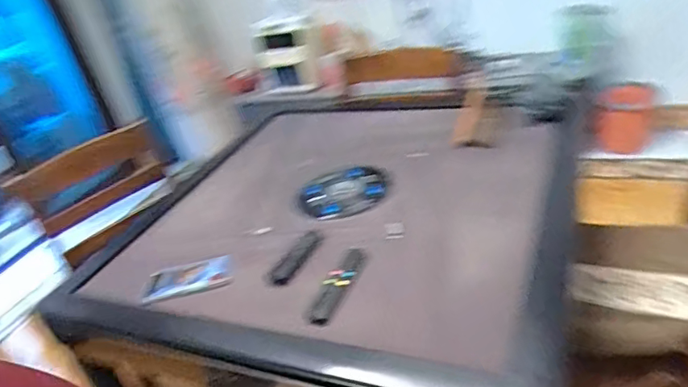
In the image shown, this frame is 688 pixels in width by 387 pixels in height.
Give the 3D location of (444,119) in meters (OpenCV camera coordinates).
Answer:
(0.282, -0.207, 1.432)

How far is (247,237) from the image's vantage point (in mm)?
1132

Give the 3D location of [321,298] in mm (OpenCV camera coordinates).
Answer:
(-38, 179, 866)

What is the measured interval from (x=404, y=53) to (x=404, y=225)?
125.7 cm

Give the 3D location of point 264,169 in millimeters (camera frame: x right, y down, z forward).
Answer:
(-203, -61, 1303)

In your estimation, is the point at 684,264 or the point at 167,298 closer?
the point at 167,298

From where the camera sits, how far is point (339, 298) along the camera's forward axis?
0.856 m

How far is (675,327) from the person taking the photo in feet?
3.245

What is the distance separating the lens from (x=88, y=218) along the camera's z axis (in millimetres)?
1846

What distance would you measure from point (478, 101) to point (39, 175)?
1.616 meters

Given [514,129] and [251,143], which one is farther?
[251,143]

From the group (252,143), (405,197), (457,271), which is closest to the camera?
(457,271)

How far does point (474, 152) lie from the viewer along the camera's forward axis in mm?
1225

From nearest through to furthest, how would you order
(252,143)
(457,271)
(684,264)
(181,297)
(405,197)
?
(457,271) < (181,297) < (405,197) < (684,264) < (252,143)

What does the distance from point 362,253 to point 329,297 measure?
0.136 m

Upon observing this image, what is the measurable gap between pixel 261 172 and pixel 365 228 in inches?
15.67

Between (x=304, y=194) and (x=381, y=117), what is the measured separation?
546 mm

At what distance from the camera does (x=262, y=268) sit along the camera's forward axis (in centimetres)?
97.2

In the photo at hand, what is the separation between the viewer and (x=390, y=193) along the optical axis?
1158 millimetres

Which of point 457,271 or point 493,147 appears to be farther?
point 493,147

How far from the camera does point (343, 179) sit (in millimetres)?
1228

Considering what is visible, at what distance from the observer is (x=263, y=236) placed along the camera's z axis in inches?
43.84

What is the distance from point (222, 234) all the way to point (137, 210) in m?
0.675
